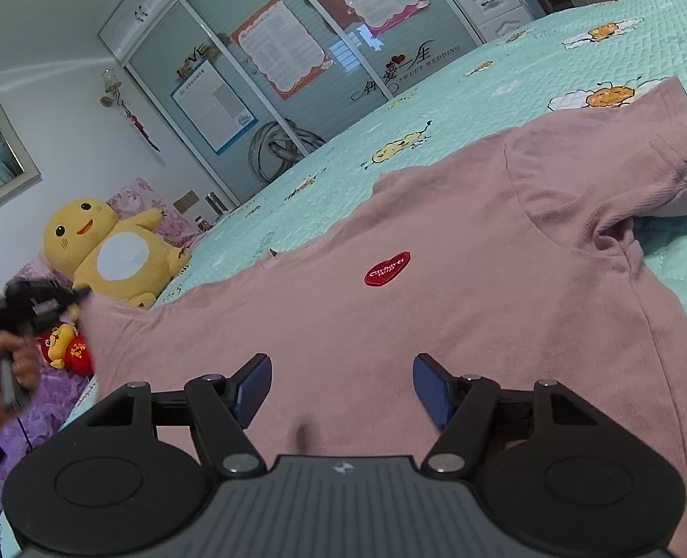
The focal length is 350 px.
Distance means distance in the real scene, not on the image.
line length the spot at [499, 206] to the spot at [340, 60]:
2118 millimeters.
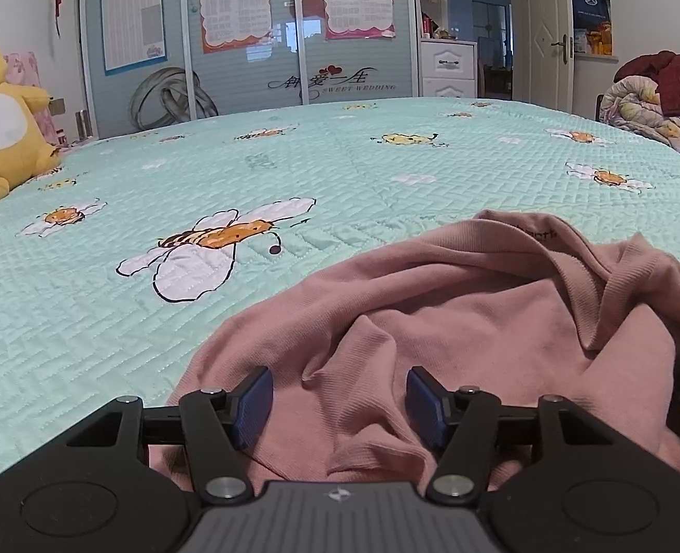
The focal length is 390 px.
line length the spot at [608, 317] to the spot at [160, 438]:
167 millimeters.
